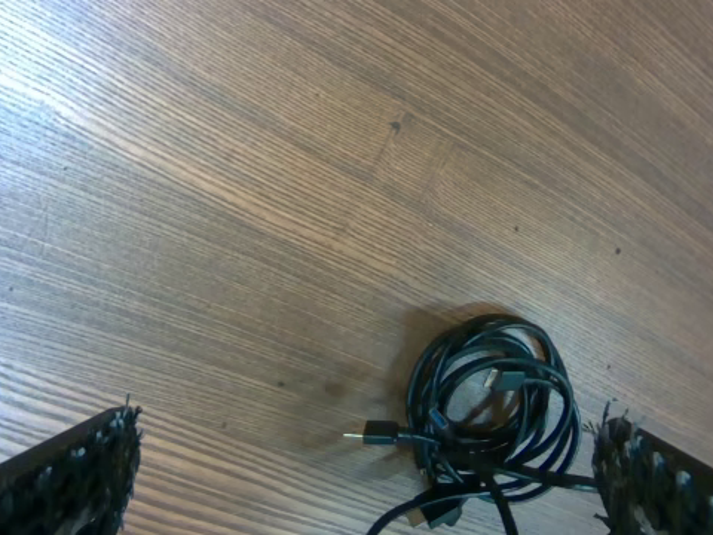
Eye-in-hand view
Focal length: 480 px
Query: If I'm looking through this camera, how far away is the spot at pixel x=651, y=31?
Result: The spot at pixel x=651, y=31 appears at a camera distance of 326mm.
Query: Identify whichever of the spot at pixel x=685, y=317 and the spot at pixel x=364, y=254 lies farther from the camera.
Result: Seen from the camera, of the spot at pixel x=685, y=317 and the spot at pixel x=364, y=254 the further one is the spot at pixel x=685, y=317.
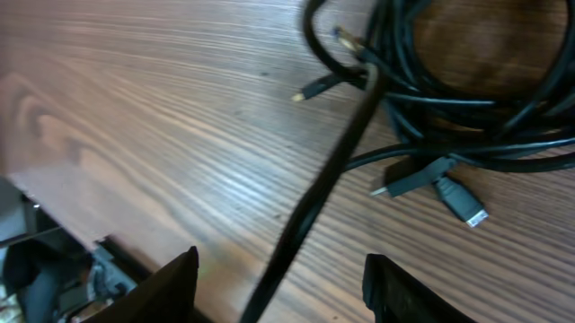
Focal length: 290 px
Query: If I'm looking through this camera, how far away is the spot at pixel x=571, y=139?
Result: The spot at pixel x=571, y=139 appears at a camera distance of 113mm.
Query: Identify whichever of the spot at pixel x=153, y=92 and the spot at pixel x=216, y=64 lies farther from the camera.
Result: Seen from the camera, of the spot at pixel x=153, y=92 and the spot at pixel x=216, y=64 the further one is the spot at pixel x=153, y=92.
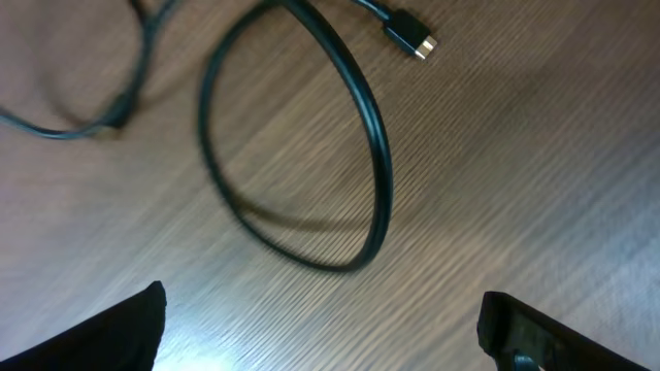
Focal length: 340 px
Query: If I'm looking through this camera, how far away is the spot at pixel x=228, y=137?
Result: The spot at pixel x=228, y=137 appears at a camera distance of 193mm.
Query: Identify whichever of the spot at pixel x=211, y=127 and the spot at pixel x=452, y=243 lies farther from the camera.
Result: Seen from the camera, of the spot at pixel x=211, y=127 and the spot at pixel x=452, y=243 the further one is the spot at pixel x=211, y=127.
